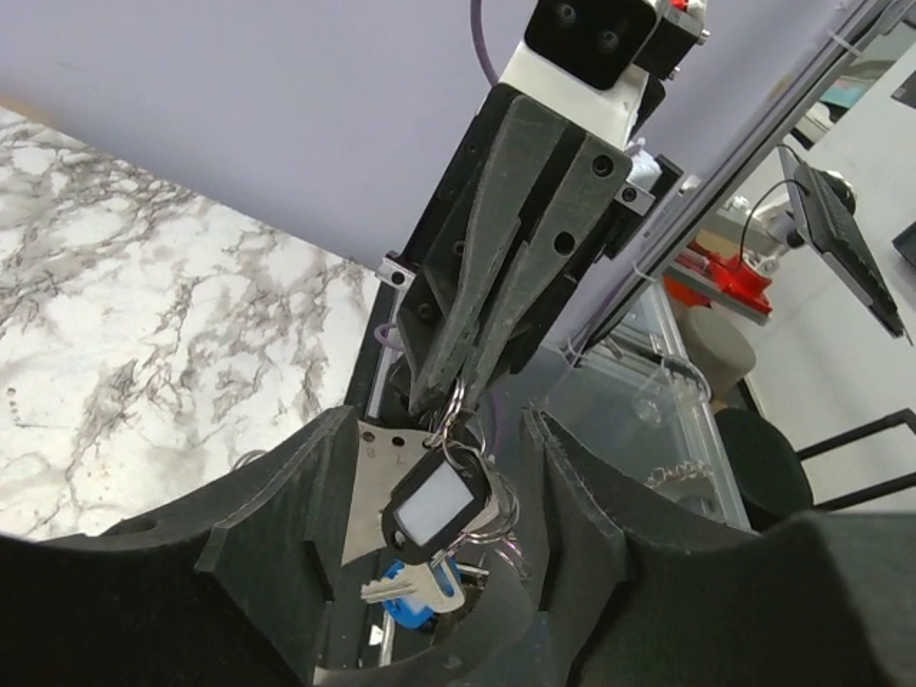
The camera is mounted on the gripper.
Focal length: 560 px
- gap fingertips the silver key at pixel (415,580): 7cm
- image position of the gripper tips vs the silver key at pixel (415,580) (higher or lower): higher
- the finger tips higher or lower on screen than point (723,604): higher
